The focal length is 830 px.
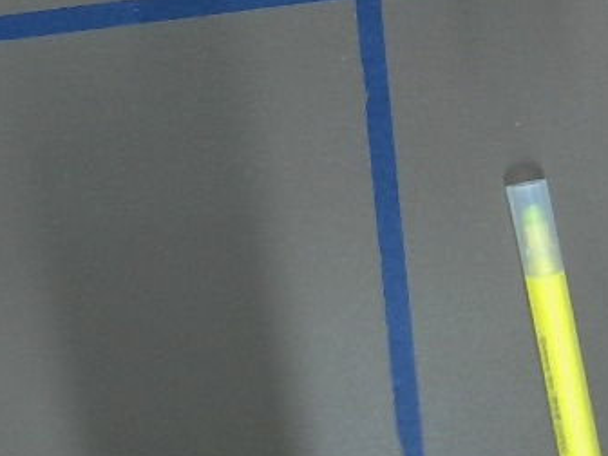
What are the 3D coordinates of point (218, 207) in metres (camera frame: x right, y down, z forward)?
(-0.035, -0.009, 0.340)

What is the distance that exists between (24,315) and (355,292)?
0.14 meters

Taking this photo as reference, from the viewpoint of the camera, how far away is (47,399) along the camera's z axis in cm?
35.7

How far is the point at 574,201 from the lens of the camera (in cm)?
32.8

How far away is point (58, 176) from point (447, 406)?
7.24 inches

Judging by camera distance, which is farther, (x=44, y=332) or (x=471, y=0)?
(x=44, y=332)

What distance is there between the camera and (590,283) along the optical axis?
1.091 feet

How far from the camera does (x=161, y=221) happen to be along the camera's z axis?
0.34 m

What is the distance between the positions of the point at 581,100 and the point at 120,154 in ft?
0.61

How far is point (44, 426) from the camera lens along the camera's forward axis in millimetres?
359

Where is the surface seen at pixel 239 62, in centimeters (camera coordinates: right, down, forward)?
(-2.6, -6.6, 33.0)

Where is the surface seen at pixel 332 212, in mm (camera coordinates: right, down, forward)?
(11, -6, 336)

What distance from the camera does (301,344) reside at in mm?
345

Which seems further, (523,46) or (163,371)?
(163,371)

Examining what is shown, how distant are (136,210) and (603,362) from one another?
0.647ft

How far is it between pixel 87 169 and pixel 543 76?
0.612ft

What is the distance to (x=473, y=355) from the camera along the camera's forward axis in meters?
0.34

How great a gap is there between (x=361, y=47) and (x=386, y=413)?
0.486ft

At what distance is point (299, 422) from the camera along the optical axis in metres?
0.35

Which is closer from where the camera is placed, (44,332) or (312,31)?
(312,31)

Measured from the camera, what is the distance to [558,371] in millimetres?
331
